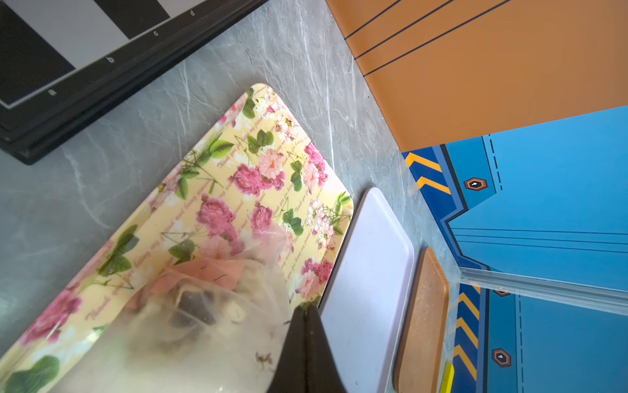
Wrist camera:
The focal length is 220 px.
camera distance: pixel x=65, y=332 less than pixel x=332, y=148?
Yep
If I'm looking through this camera, how far away is pixel x=201, y=247, in cm?
19.4 cm
Pixel x=190, y=256 or pixel x=356, y=49: which one is nearer the camera?
Pixel x=190, y=256
How far into the scene is pixel x=559, y=285, counting from the camera, in cm?
64.5 cm
What is the Euclidean distance between pixel x=201, y=247 and pixel x=190, y=256, in cm?
1.1 cm
From the camera, how far is pixel x=210, y=235, in cm?
20.0 cm
how far is pixel x=356, y=49 from pixel x=210, y=235 in real life
(Unit: cm)
39.6 cm
